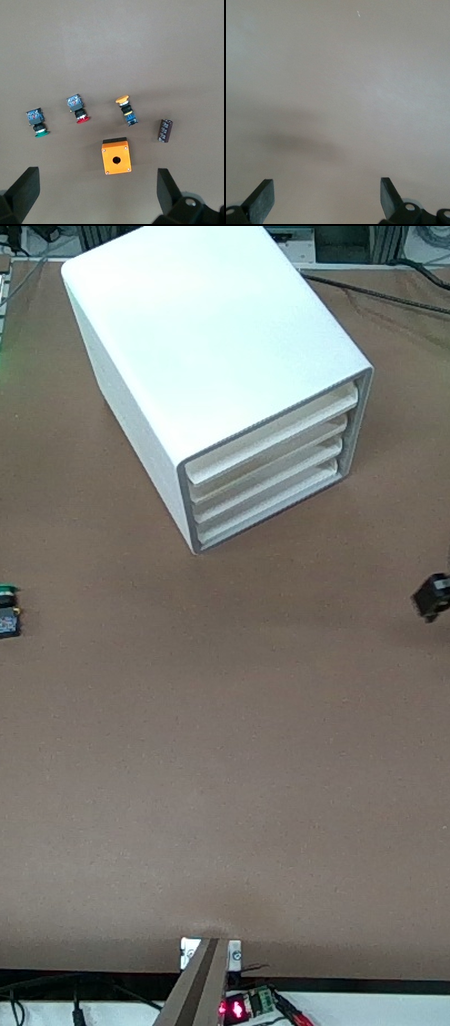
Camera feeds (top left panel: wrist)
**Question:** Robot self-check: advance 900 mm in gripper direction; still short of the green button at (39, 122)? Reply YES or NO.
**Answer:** NO

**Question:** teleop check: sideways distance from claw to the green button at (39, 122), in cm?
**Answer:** Should be 19.3 cm left.

